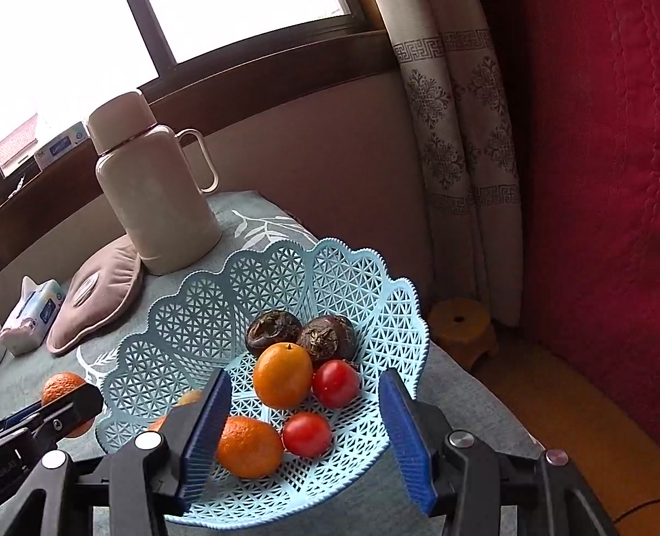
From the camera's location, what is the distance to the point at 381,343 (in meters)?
0.206

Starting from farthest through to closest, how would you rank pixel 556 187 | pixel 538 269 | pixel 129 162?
1. pixel 538 269
2. pixel 556 187
3. pixel 129 162

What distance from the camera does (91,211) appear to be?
0.546m

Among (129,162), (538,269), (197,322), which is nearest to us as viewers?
(197,322)

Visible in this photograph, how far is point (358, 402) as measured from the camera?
0.191 m

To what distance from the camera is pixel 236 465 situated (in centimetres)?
15.0

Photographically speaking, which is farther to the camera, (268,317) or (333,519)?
(268,317)

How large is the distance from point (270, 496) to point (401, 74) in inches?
35.69

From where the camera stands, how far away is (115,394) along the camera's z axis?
0.186m

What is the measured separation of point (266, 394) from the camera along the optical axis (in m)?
0.187

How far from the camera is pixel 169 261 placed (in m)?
0.407

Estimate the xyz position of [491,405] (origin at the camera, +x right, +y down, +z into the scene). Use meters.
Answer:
(0.099, 0.080, 0.174)

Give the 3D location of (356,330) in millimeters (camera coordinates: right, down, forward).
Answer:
(19, 43, 231)

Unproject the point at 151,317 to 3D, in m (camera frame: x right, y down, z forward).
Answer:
(-0.144, 0.038, 0.242)

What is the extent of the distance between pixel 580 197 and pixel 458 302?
512 mm

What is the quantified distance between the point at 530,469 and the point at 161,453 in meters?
0.096

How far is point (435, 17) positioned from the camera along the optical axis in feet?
1.871

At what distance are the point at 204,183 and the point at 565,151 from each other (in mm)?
840

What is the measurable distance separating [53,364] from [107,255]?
0.574 feet

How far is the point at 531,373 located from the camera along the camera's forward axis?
0.854 meters

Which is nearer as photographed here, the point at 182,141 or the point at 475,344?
the point at 182,141

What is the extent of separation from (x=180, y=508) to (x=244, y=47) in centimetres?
86.0

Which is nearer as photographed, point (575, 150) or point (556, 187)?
point (575, 150)
